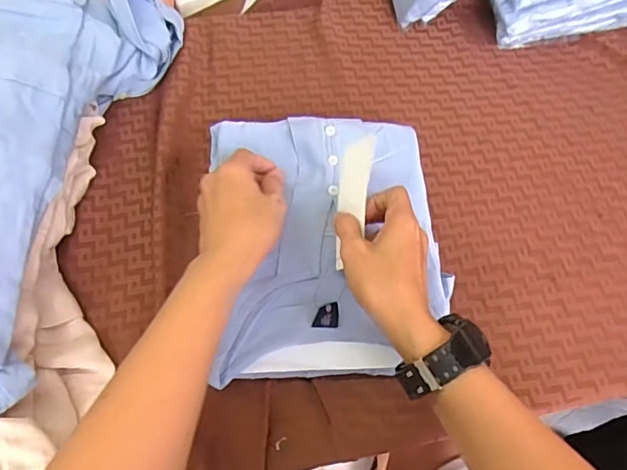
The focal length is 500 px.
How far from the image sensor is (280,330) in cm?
44.2

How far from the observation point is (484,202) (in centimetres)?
53.5

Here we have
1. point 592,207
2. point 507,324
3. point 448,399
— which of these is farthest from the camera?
point 592,207

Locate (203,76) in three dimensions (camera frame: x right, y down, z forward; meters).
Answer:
(-0.130, -0.188, 0.606)

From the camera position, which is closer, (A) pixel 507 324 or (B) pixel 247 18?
(A) pixel 507 324

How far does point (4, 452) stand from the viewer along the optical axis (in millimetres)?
369

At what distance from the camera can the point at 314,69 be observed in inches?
24.31

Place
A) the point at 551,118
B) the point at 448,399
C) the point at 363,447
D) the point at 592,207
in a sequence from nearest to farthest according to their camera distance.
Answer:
the point at 448,399 < the point at 363,447 < the point at 592,207 < the point at 551,118

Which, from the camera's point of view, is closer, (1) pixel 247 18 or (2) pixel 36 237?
(2) pixel 36 237

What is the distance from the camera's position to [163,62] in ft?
1.935

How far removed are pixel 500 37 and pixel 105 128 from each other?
0.481 metres

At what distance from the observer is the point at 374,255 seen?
14.98 inches

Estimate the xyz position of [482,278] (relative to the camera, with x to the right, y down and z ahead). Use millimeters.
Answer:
(170, 43, 495)

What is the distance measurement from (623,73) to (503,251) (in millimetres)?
315

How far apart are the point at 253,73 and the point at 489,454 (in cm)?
48.7

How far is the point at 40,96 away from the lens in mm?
451

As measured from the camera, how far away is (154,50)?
0.572 metres

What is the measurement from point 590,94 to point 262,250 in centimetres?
48.1

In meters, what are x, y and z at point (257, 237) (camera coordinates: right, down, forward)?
(-0.042, 0.002, 0.384)

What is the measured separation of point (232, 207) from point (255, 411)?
6.89 inches

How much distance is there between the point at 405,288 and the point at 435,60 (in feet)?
1.258

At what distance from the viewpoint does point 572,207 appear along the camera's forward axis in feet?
1.746

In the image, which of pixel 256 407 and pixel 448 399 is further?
pixel 256 407
